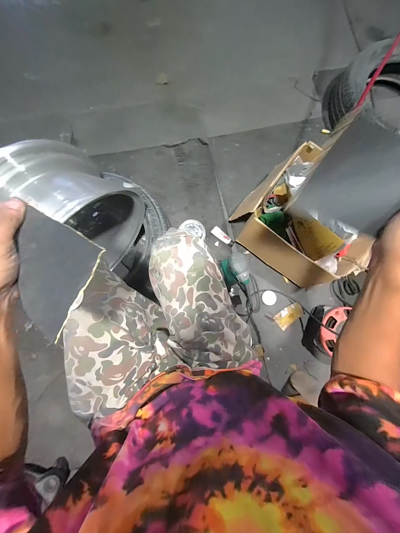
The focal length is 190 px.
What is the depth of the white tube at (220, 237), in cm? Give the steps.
Edges: (212, 228), (232, 245)
Physical span ≈ 10.9 cm
Apparent span = √((232 - 212)² + (245 - 228)²) = 26 px
Depth = focal length · physical span / apparent span = 190 · 10.9 / 26 = 79.7 cm
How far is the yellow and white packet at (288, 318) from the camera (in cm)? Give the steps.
Edges: (277, 324), (301, 305)
Physical span ≈ 12.6 cm
Apparent span = √((301 - 277)² + (324 - 305)²) = 31 px
Depth = focal length · physical span / apparent span = 190 · 12.6 / 31 = 77.2 cm
